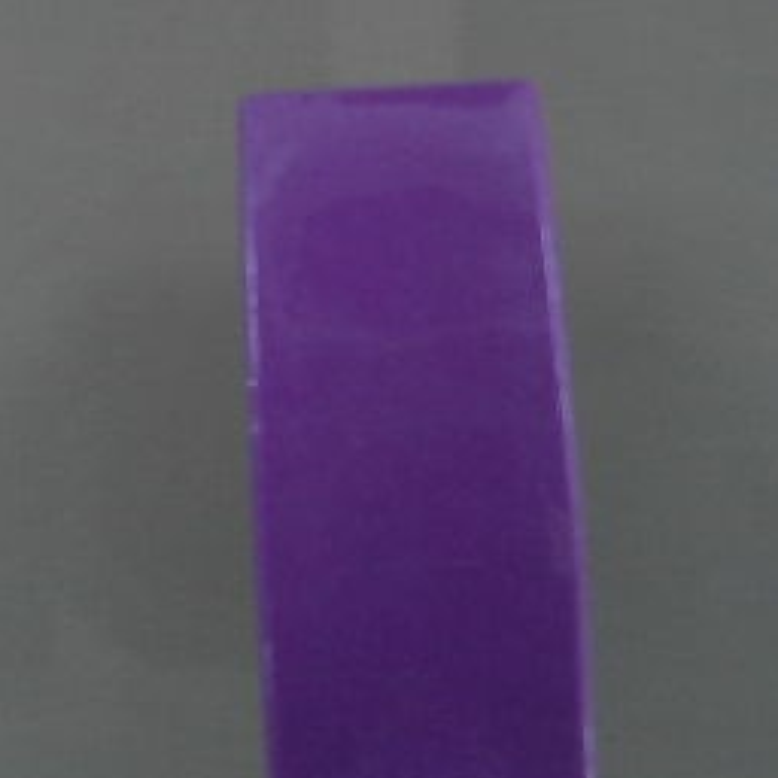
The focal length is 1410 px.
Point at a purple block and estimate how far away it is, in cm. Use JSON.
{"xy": [408, 351], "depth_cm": 15.5}
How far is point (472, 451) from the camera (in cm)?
15.4
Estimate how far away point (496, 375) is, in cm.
15.5
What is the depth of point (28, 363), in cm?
19.4
